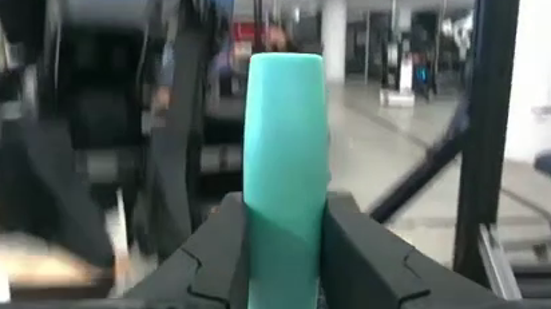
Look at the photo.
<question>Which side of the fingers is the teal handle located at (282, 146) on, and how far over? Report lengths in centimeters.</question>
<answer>Left by 0.2 cm.</answer>
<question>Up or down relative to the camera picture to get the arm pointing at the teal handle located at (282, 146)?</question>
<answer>Up.</answer>
